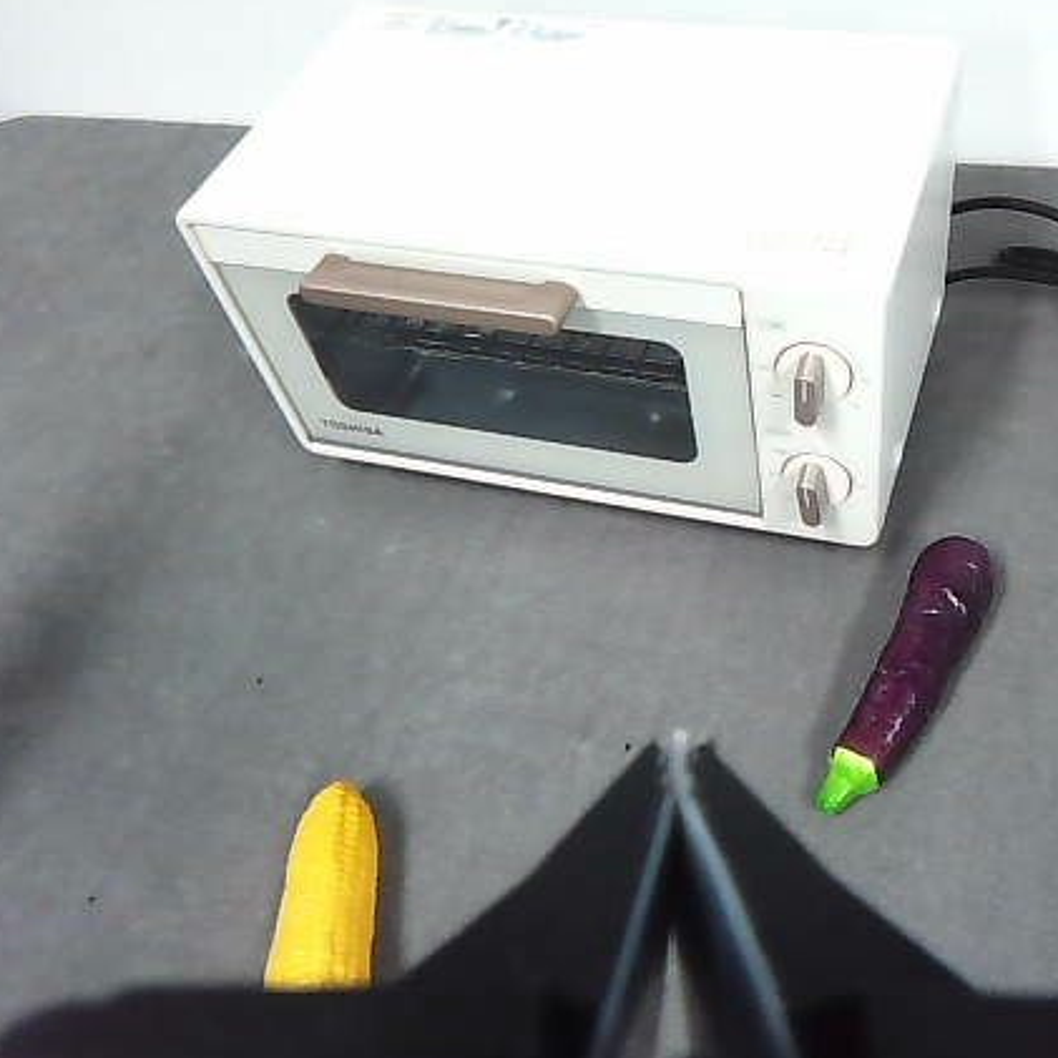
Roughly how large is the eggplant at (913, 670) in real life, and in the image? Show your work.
True size ≈ 15.2 cm
Endpoints: (858, 798), (972, 538)
Size in pixels = √((972 − 858)² + (798 − 538)²) = 284 px
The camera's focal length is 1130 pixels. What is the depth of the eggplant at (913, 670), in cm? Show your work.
Depth = focal length × true size ÷ size in pixels = 1130 × 15.2 ÷ 284 = 60.5 cm
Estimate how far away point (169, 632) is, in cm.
66.5
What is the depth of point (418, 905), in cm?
54.8
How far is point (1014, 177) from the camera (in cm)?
84.8
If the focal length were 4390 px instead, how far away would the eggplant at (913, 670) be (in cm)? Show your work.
Depth = focal length × true size ÷ size in pixels = 4390 × 15.2 ÷ 284 = 235.0 cm
